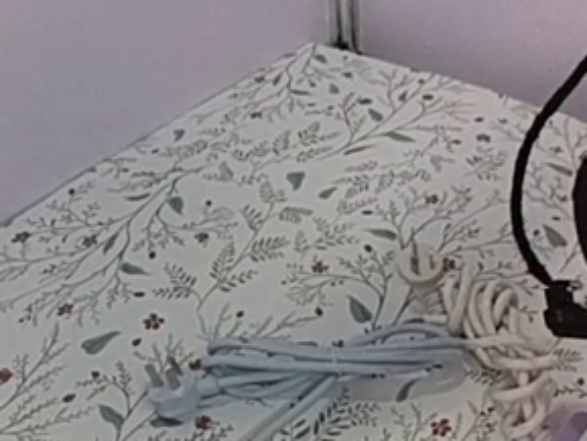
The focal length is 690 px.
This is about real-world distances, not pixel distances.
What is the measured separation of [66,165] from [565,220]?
49.6 cm

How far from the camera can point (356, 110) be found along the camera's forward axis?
77.8cm

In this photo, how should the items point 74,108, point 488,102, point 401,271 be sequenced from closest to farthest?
point 401,271, point 74,108, point 488,102

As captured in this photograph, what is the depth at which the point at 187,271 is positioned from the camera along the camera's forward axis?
1.898ft

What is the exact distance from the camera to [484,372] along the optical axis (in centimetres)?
47.1

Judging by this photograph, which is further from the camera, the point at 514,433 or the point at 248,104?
the point at 248,104

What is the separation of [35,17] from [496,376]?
506 mm

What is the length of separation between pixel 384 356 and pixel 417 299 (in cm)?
10.5

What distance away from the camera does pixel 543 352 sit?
18.22 inches

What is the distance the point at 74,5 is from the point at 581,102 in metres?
0.584

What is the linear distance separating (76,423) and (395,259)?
28.6cm

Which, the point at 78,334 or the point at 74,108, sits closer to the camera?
the point at 78,334

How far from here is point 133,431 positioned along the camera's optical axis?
1.472ft

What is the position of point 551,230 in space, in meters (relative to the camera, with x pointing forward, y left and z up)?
(0.591, -0.230, -0.007)

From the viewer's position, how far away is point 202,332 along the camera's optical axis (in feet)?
1.715

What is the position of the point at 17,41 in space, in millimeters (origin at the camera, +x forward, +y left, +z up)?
(595, 253, 170)

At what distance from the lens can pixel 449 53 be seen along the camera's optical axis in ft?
2.918

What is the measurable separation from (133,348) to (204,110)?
0.369 metres

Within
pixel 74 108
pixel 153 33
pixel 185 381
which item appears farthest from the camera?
pixel 153 33

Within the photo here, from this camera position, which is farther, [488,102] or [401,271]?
[488,102]

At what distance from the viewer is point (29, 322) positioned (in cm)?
53.9

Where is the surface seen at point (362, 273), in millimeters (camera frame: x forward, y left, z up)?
(562, -56, -43)

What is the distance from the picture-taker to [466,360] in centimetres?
48.1
